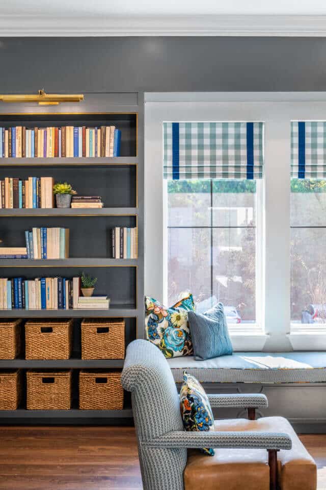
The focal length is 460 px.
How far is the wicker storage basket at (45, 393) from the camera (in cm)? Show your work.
Endpoints: (26, 390), (71, 390)
True size ≈ 34.0 cm
Size in pixels = 71 - 26 = 45 px
Distance from the camera = focal length · true size / size in pixels = 460 · 34.0 / 45 = 347.6 cm
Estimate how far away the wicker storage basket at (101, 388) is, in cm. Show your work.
Endpoints: (78, 390), (123, 390)
True size ≈ 33.9 cm
Size in pixels = 123 - 78 = 45 px
Distance from the camera = focal length · true size / size in pixels = 460 · 33.9 / 45 = 346.5 cm
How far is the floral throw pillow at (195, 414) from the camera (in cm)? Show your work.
Endpoints: (189, 374), (205, 454)
True size ≈ 38.0 cm
Size in pixels = √((205 - 189)² + (454 - 374)²) = 82 px
Distance from the camera = focal length · true size / size in pixels = 460 · 38.0 / 82 = 213.2 cm
